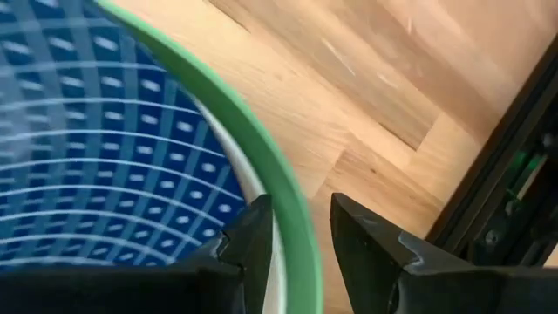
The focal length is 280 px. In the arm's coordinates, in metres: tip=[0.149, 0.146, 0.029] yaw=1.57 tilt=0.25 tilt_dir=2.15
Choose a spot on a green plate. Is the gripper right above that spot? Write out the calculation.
Green plate: at (261, 166)
Going straight down, the gripper lands at: (289, 183)
Error right in the picture ≈ -0.013 m
Error up in the picture ≈ 0.008 m
Picture right, in the arm's axes = (cos(yaw), sin(yaw)) = (cos(1.57), sin(1.57)) = (0.001, 1.000)
Picture up, in the arm's axes = (-sin(yaw), cos(yaw)) = (-1.000, 0.001)
Move = error right · picture right + error up · picture up = -0.013 · (0.001, 1.000) + 0.008 · (-1.000, 0.001) = (-0.008, -0.013) m
Goal = tip + move = (0.149, 0.146) + (-0.008, -0.013) = (0.141, 0.133) m
Distance to move = √((-0.008)² + (-0.013)²) = 0.015 m
Lined up (within 0.02 m)? 0.015 < 0.02, so yes
